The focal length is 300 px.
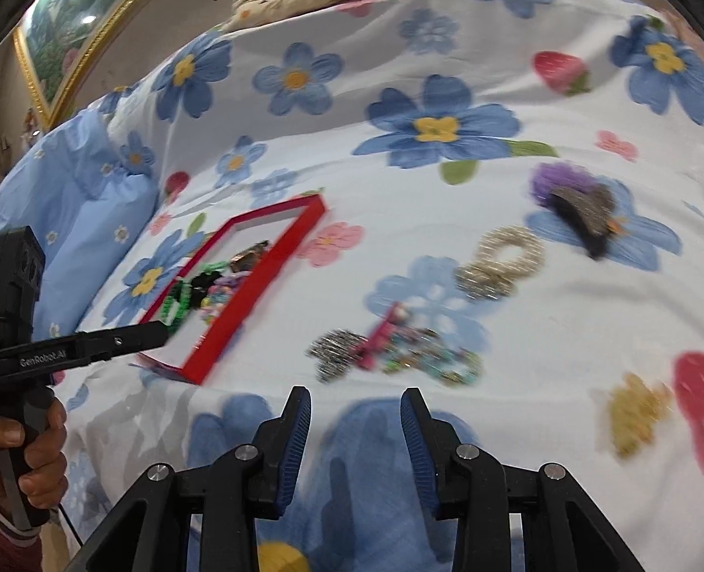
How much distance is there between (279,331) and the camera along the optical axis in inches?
10.50

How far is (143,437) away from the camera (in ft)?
0.639

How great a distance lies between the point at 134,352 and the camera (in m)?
0.157

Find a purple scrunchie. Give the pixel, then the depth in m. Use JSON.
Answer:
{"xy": [557, 180], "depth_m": 0.255}

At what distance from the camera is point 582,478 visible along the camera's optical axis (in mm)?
97

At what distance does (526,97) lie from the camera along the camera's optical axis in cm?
39.8

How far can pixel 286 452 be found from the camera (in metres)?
0.077

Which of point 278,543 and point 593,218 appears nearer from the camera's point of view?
point 278,543

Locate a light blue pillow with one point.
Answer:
[79, 225]

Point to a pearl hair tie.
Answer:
(504, 259)

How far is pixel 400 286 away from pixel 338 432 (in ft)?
0.452

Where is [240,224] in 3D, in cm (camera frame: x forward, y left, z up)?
(50.6, 19.6, 11.2)

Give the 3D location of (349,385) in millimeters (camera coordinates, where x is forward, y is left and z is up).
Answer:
(199, 2, -68)

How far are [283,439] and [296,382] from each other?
0.139 meters

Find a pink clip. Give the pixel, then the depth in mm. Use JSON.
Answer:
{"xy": [385, 338], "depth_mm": 219}

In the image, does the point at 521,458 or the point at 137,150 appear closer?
the point at 521,458

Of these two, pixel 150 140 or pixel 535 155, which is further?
pixel 150 140

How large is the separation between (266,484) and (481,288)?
0.680ft

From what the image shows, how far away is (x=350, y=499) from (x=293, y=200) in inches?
15.43

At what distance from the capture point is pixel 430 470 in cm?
7.1

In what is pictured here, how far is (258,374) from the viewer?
23.5 cm

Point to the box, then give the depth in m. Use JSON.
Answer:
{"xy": [253, 293], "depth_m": 0.306}

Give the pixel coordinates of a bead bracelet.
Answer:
[439,361]
